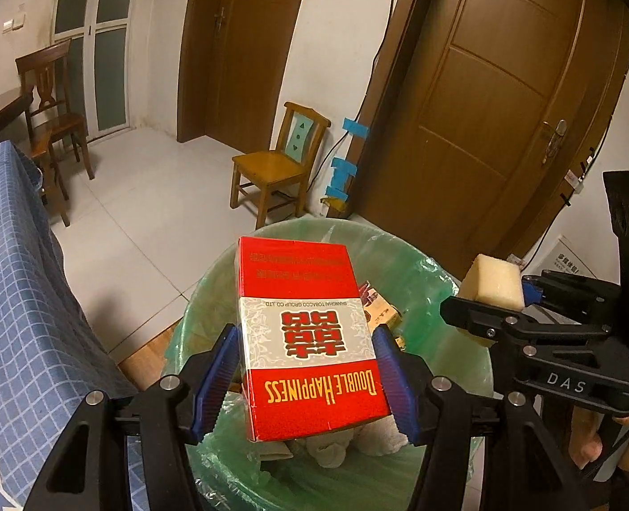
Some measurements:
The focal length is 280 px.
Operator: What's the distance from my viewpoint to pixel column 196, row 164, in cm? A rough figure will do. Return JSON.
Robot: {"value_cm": 181}
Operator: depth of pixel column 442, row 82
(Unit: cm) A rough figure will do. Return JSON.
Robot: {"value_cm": 103}
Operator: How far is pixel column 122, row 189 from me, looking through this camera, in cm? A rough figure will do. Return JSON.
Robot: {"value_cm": 147}
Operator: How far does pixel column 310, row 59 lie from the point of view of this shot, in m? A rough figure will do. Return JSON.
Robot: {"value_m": 1.11}
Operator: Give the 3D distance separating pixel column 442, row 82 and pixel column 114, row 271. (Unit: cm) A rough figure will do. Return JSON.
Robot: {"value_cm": 184}
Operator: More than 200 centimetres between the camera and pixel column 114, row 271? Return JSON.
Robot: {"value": false}
